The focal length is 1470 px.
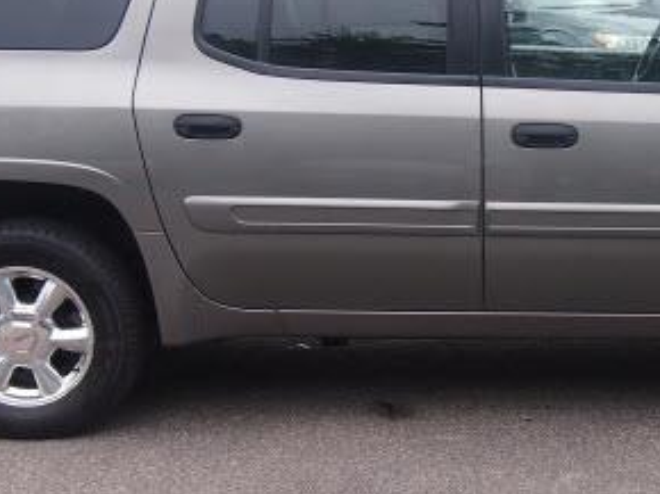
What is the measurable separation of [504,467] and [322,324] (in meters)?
0.82

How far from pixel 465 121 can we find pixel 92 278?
1.37 m

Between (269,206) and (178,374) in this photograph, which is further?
(178,374)

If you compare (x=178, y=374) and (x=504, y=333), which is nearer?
(x=504, y=333)

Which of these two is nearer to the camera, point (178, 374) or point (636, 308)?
point (636, 308)

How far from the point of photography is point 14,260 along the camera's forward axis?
16.9 ft

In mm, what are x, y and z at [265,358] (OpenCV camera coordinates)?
(-268, 467, 6249)

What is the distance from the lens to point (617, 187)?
4830mm

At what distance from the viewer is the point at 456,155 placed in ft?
16.0

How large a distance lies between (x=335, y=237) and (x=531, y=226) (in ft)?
2.16

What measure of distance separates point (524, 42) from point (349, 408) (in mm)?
1525

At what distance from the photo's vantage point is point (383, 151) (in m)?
4.90

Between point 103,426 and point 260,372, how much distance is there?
0.88 m

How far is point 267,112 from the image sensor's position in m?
4.94

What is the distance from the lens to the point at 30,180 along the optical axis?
16.5ft

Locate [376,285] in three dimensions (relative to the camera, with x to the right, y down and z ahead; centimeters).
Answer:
(16, 13, 505)

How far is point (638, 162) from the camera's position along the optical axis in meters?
4.81

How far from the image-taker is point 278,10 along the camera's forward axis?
5043 millimetres

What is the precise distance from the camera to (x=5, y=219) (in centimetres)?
528

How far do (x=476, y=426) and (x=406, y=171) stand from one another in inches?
38.7

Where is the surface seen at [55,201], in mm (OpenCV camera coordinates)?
(-946, -160, 5233)
